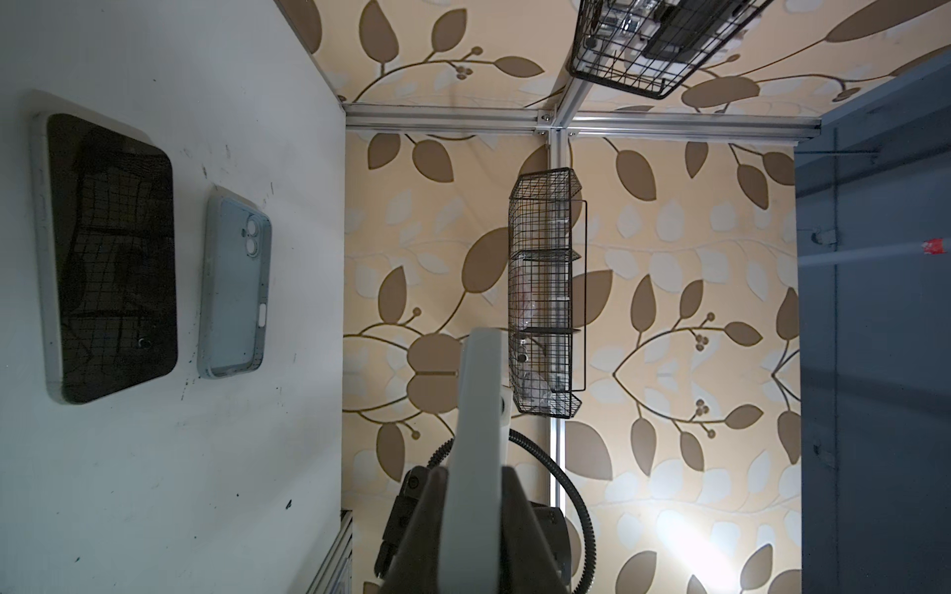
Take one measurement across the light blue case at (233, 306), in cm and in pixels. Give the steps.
Physical size ≈ 15.4 cm
Endpoints: (229, 375), (241, 198)
Size in pixels = √((241 - 229)² + (375 - 198)²) = 177 px
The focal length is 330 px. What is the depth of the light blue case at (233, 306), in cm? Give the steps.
Depth = focal length · physical size / size in pixels = 330 · 15.4 / 177 = 28.7 cm
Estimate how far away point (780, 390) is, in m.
0.695
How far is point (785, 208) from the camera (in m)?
0.707
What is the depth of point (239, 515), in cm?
32.2
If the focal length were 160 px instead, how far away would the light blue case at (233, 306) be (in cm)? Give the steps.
Depth = focal length · physical size / size in pixels = 160 · 15.4 / 177 = 13.9 cm
